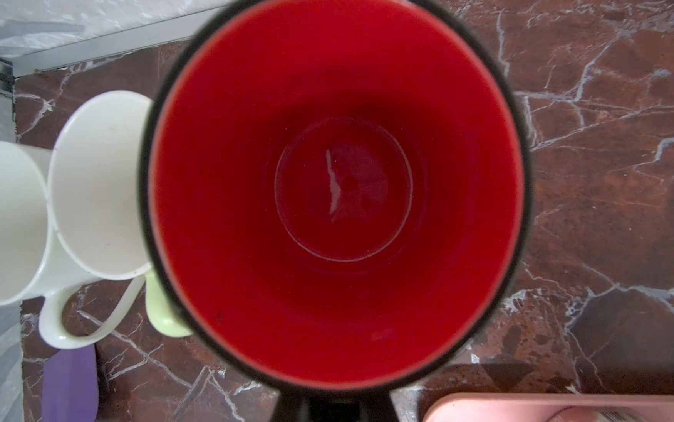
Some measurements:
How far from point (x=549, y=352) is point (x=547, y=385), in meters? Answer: 0.021
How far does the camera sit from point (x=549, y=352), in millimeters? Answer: 172
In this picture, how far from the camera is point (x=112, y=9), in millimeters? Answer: 252
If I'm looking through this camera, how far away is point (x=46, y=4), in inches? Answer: 9.7
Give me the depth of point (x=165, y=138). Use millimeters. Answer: 59
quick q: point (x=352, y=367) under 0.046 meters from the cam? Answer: no
